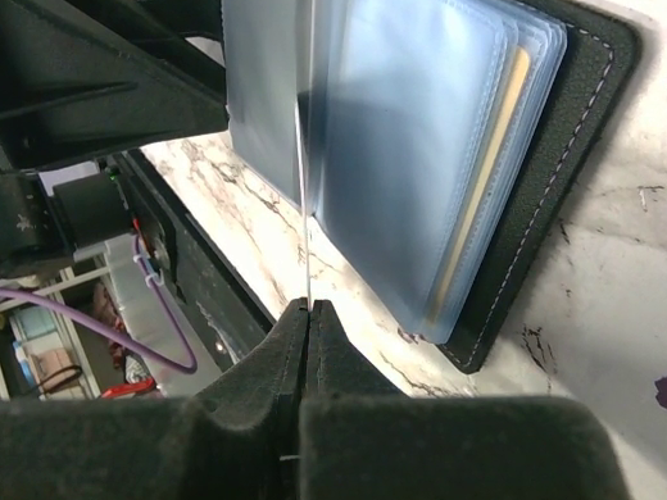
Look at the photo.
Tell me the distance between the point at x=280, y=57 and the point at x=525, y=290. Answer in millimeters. Around 104 millimeters.
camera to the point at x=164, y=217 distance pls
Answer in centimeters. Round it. Around 42 centimeters.
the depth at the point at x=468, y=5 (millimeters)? About 98 millimeters.
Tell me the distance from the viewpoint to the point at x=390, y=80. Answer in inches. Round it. Approximately 5 inches.
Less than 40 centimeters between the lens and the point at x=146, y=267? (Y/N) N.
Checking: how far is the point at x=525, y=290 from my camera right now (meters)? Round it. About 0.13 meters.
